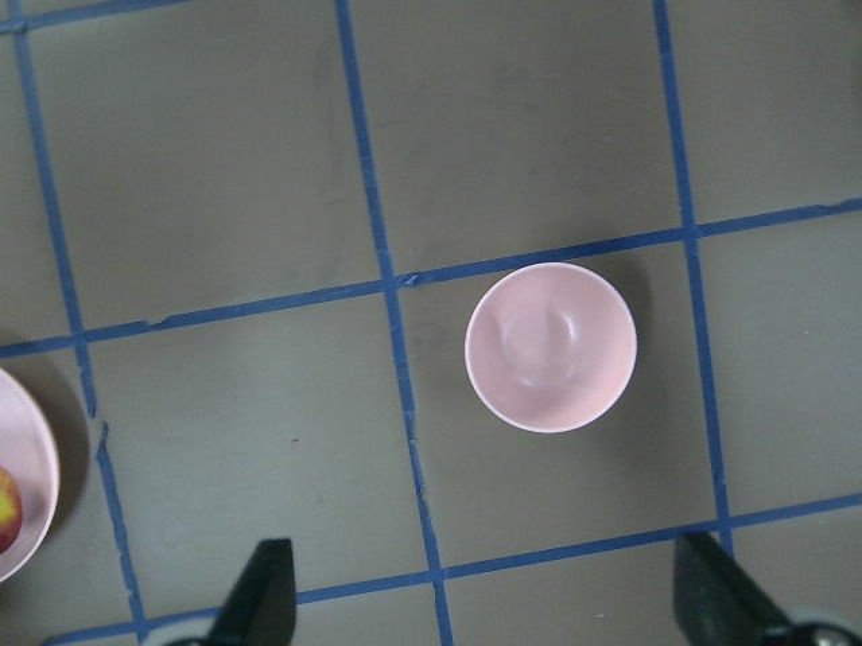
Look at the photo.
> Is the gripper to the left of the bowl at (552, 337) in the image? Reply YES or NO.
YES
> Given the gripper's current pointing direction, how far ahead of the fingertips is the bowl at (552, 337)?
12.9 inches
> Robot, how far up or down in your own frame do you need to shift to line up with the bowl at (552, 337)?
up by 0.6 inches
